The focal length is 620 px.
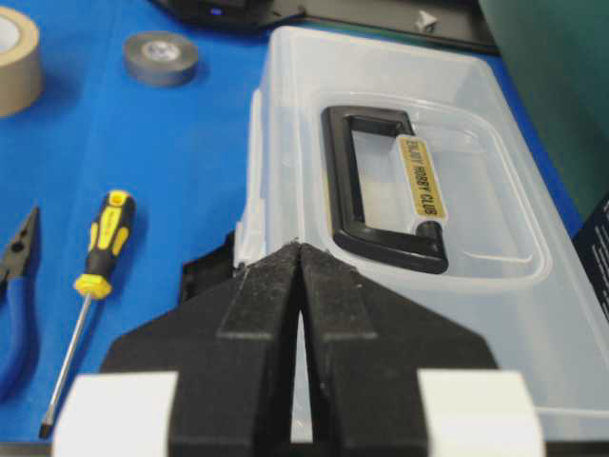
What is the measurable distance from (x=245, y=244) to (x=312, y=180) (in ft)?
0.17

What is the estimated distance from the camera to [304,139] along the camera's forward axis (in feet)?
1.18

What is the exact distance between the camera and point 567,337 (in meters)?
0.31

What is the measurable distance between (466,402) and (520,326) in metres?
0.25

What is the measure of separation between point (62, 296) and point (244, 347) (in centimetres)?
32.9

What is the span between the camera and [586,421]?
277mm

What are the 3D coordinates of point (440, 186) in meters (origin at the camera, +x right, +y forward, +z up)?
(0.087, 0.386, 0.032)

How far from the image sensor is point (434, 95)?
453 millimetres

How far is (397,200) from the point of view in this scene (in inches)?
14.48

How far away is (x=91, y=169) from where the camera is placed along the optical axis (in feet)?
1.54

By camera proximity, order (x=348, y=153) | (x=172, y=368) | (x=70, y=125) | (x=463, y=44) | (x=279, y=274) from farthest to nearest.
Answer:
1. (x=463, y=44)
2. (x=70, y=125)
3. (x=348, y=153)
4. (x=279, y=274)
5. (x=172, y=368)

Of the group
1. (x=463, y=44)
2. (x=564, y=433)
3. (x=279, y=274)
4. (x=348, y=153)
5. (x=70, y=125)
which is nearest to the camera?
(x=279, y=274)

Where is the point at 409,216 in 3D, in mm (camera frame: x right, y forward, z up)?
(61, 347, 12)

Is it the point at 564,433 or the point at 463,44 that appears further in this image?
the point at 463,44

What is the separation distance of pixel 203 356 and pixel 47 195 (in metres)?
0.39

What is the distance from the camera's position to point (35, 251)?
0.41 m

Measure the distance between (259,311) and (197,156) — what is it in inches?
16.34

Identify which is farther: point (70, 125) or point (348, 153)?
point (70, 125)

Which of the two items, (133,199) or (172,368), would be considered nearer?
(172,368)

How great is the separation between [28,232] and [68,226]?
1.17 inches

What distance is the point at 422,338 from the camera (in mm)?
98

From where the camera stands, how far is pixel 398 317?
107 mm

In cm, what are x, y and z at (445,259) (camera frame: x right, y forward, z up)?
(7.5, 32.1, -1.1)
